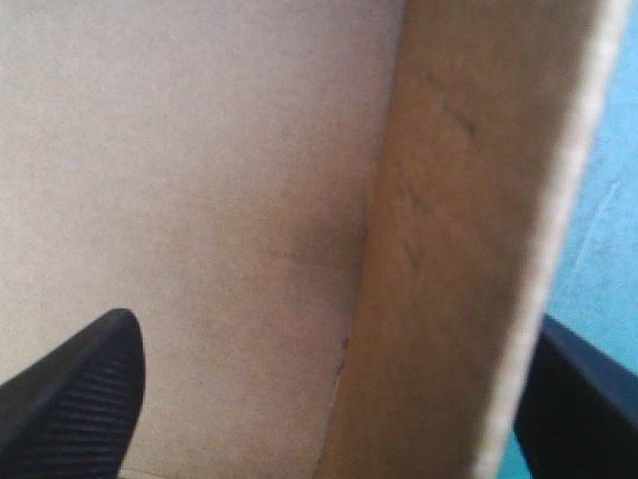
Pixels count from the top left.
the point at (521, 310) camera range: 8.1 centimeters
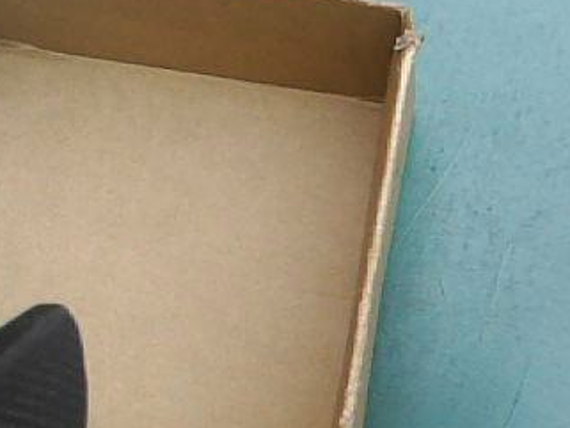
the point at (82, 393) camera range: 12.6 centimeters
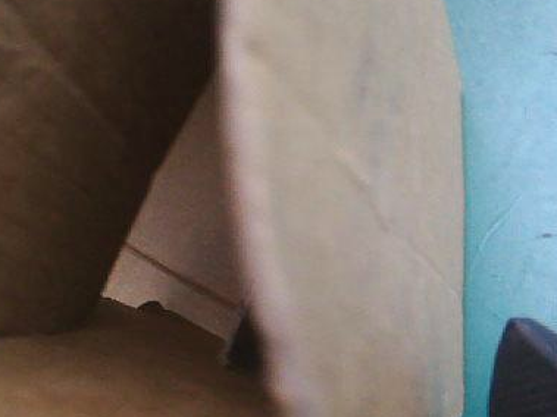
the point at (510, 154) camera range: 22.3 centimeters
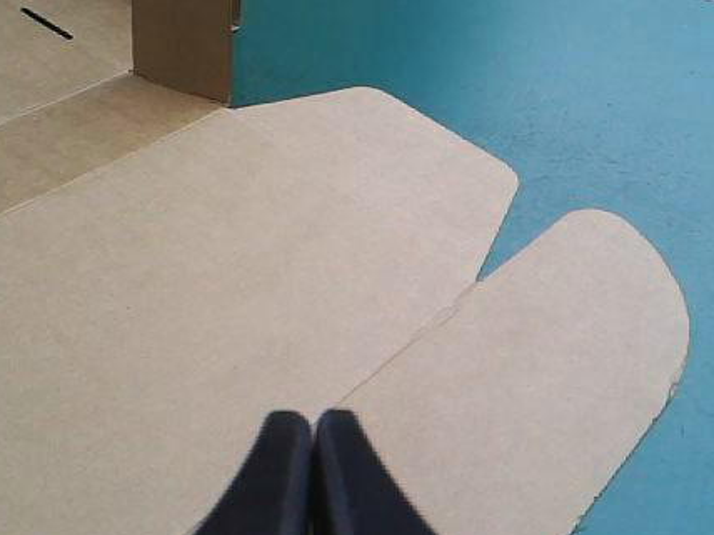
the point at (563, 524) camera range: 31.6 centimeters
